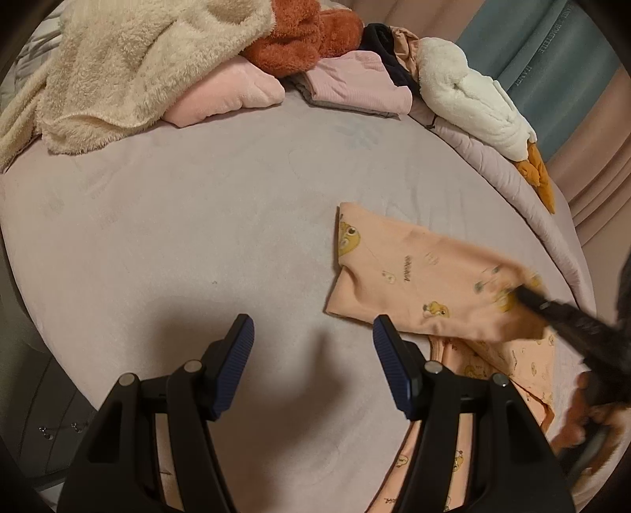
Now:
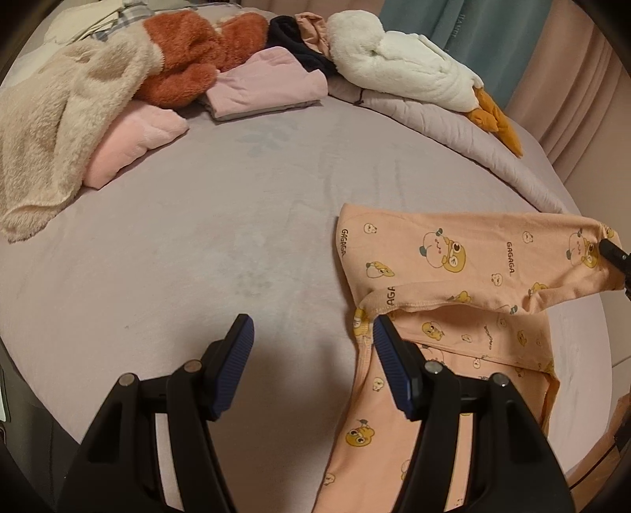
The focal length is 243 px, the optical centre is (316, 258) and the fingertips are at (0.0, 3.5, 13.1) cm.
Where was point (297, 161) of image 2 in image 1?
[386, 166]
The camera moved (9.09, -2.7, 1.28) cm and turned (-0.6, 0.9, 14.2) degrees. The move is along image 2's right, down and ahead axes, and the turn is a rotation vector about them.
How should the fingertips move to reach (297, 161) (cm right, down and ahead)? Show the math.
In image 1: (386, 166)
Lens distortion: too large to triangulate
Estimated depth ≈ 32.5 cm
Right of the camera ≈ -2.7 cm
Down from the camera ≈ -13.7 cm
From the fingertips = (right, down, depth) - fingertips = (-2.7, -13.7, 32.5) - (0.0, 3.5, 13.1) = (-2.7, -17.2, 19.4) cm
Between the fingers? no
